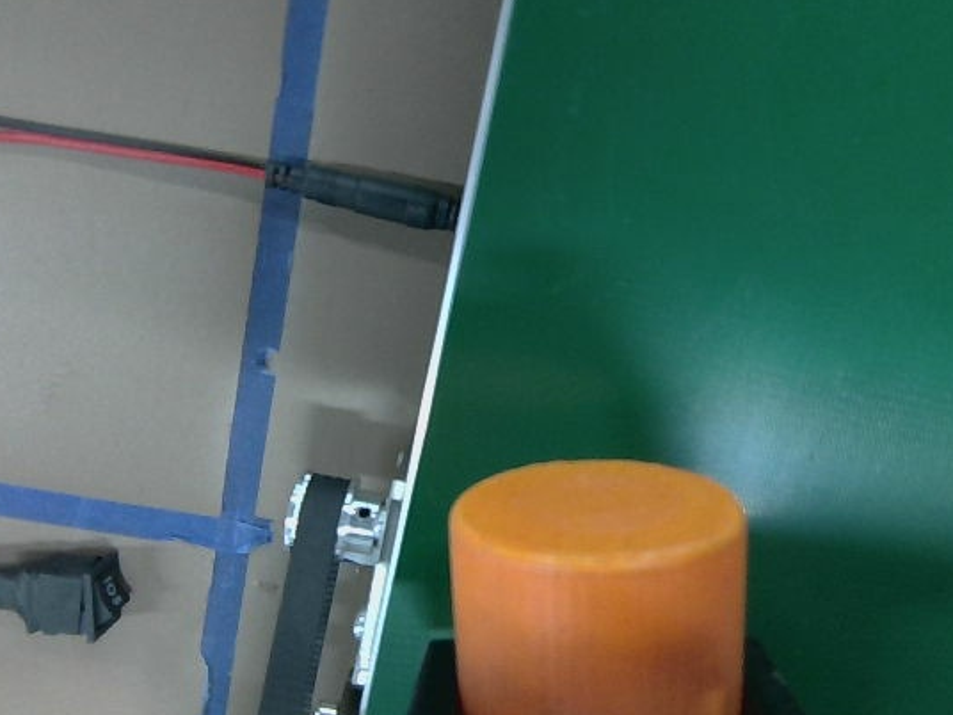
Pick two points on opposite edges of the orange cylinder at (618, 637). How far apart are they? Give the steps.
True size: about 4.5 cm
Opposite edges: (456, 637), (742, 637)
Size in pixels = 742 - 456 = 286 px
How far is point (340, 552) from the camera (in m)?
0.201
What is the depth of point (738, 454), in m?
0.169
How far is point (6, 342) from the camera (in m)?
0.227
